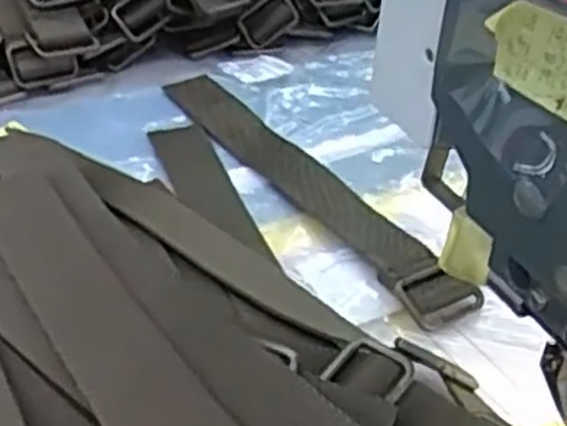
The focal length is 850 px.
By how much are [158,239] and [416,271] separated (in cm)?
12.5

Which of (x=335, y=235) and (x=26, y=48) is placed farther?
(x=26, y=48)

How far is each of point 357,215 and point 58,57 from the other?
23.3cm

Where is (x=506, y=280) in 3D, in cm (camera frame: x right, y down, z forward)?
(8.0, 2.4, 29.9)

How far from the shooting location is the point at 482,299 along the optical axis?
40.9 cm

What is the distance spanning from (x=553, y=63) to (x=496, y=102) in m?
0.027

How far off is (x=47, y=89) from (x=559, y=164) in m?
0.418

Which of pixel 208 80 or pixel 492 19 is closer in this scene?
pixel 492 19

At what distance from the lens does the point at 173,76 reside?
0.598 metres

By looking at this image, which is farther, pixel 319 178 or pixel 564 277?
pixel 319 178

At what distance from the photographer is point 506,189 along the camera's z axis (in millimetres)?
263

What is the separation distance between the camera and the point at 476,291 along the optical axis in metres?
0.408

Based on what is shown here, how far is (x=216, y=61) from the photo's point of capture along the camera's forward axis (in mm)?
610

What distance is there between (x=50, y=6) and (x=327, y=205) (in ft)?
0.813

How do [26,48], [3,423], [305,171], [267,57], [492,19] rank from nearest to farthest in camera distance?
[492,19] < [3,423] < [305,171] < [26,48] < [267,57]

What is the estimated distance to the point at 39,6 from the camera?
56.9 centimetres

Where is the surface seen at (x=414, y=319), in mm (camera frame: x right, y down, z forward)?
(61, 50, 397)

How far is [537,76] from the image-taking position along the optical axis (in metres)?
0.230

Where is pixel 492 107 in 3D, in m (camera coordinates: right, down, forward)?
(0.063, -0.032, 0.251)

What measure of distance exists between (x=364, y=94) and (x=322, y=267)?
185 millimetres

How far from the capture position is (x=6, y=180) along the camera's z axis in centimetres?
41.2

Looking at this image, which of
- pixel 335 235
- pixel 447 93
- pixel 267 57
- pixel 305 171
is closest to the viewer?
pixel 447 93

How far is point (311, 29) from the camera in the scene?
2.136 ft
